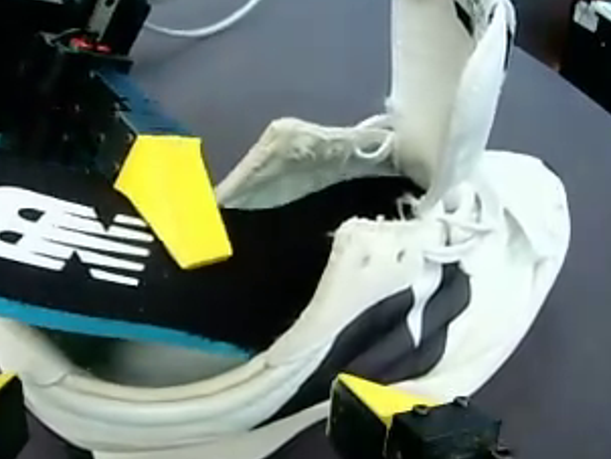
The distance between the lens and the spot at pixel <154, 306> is 0.098 m.
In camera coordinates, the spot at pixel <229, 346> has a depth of 0.107 m.
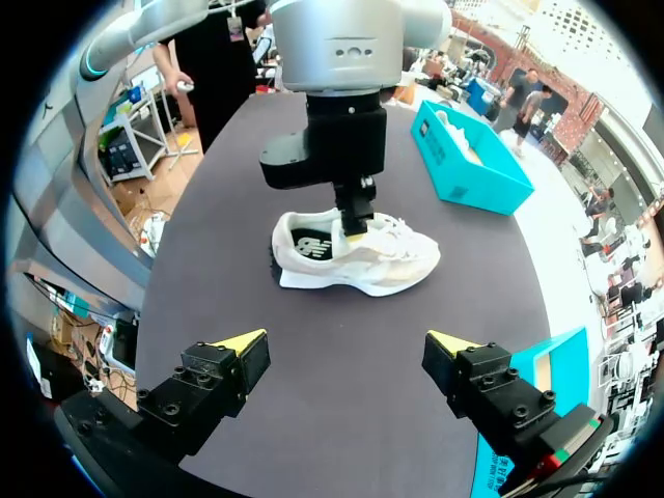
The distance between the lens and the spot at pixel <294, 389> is 0.274 m.
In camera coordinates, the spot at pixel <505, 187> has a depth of 0.452 m.
